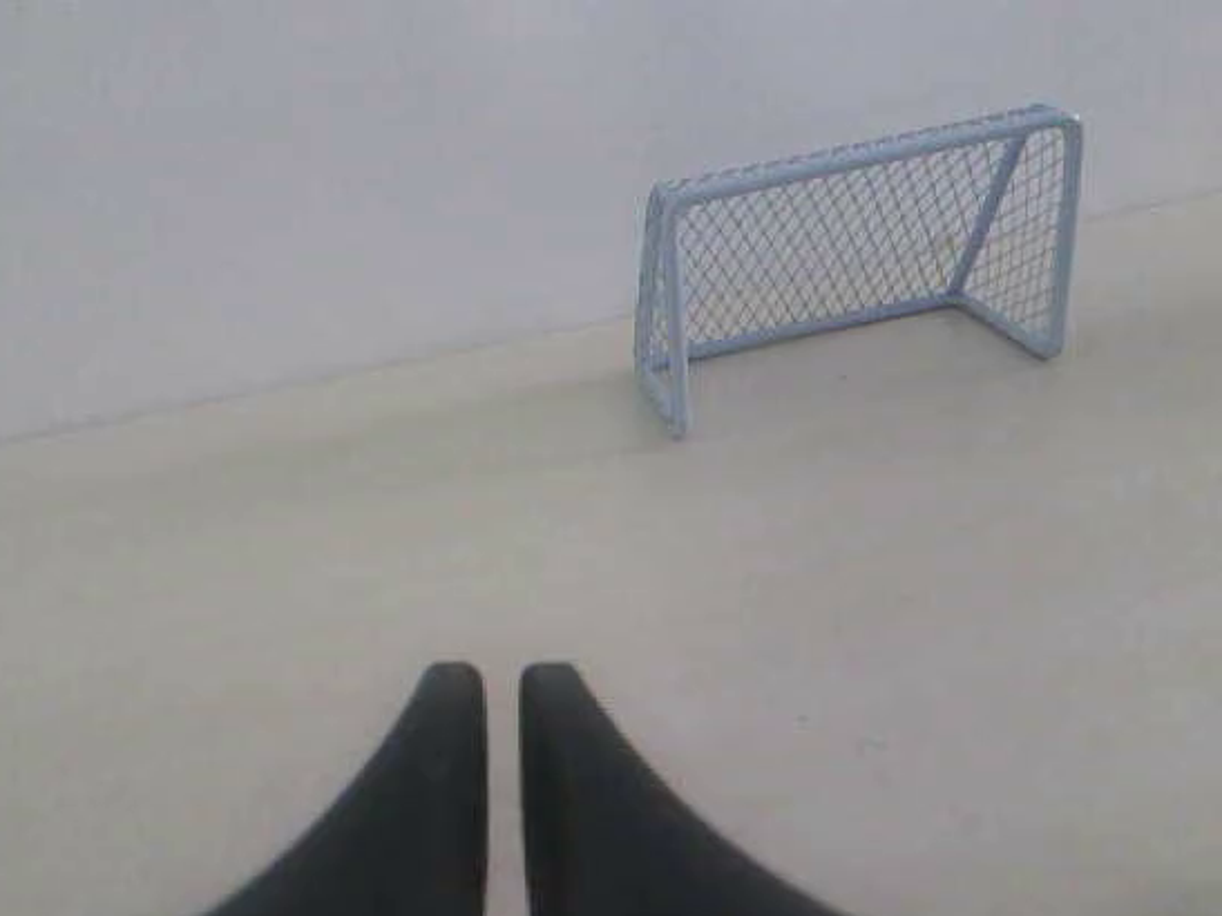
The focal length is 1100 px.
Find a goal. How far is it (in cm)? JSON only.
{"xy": [861, 251], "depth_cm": 63.7}
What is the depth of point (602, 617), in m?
0.442
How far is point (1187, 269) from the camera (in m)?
0.639
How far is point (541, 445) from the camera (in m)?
0.572
